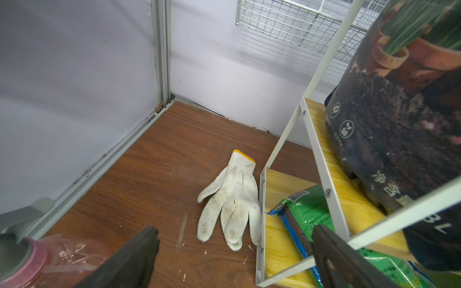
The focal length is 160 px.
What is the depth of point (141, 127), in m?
0.47
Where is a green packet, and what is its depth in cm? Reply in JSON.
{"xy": [301, 210], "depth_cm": 24.6}
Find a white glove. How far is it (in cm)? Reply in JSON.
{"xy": [234, 200], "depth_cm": 31.2}
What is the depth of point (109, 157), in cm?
38.8
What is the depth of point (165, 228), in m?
0.27
